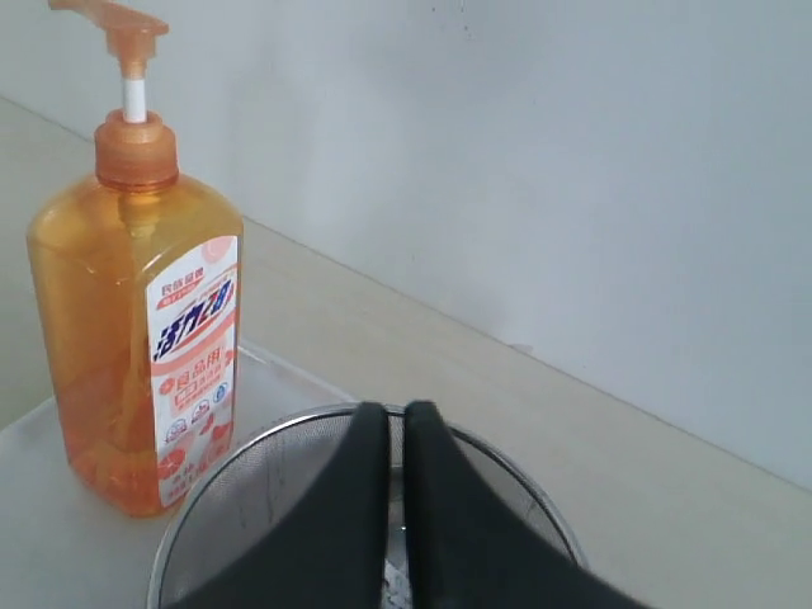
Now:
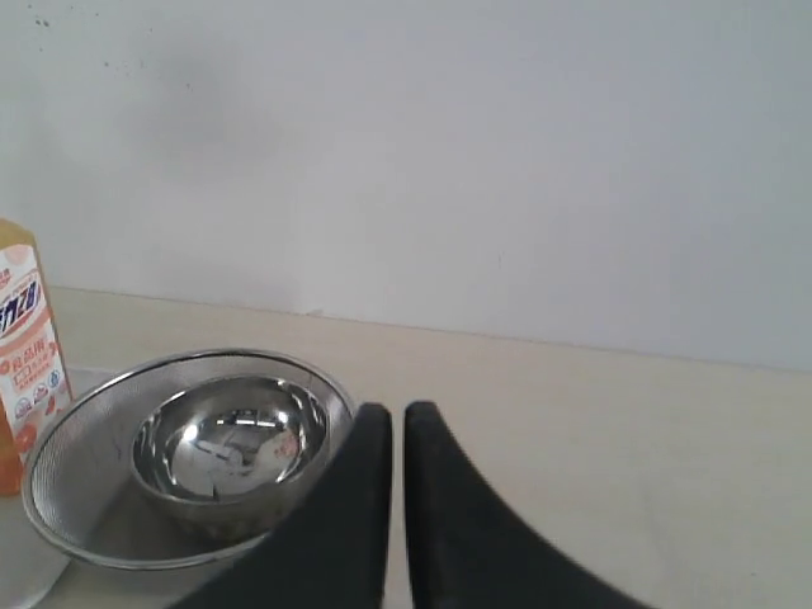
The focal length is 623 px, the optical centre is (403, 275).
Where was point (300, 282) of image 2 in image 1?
[517, 308]
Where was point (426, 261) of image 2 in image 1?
[703, 343]
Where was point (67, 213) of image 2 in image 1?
[277, 146]
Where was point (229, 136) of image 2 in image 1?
[493, 110]
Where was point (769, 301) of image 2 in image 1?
out of view
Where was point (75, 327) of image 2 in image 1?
[254, 284]
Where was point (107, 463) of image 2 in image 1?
[254, 526]
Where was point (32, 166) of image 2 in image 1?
[253, 83]
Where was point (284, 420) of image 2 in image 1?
hidden
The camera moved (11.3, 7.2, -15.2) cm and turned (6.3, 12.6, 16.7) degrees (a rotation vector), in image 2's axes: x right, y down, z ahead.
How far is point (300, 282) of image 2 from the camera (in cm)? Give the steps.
Match in image 1: (517, 308)
Lens distortion: small
Corrected for the turn = (517, 308) rotated by (-6.3, -12.6, -16.7) degrees = (395, 361)
Disparity in x = 395 - 300 = 95 px
Pixels from centre = 395 - 403 = -8 px
Depth = (focal length * move right - pixels from centre * move ahead) / disparity = (623 * 11.3 - (-8) * (-15.2)) / 95 = (7039.9 - 121.6) / 95 = 6918.3 / 95 = 72.8 cm
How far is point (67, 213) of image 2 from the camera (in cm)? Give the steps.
Match in image 1: (277, 146)
Lens distortion: small
Corrected for the turn = (277, 146) rotated by (-6.3, -12.6, -16.7) degrees = (105, 273)
Disparity in y = 273 - 213 = 60 px
Pixels from centre = 273 - 275 = -2 px
Depth = (focal length * move down - pixels from centre * move ahead) / disparity = (623 * 7.2 - (-2) * (-15.2)) / 60 = (4485.6 - 30.4) / 60 = 4455.2 / 60 = 74.3 cm
